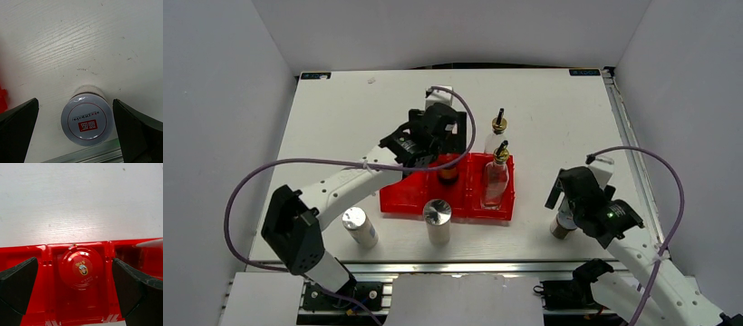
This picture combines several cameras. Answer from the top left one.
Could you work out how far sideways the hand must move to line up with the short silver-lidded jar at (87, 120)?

Right 1.3 cm

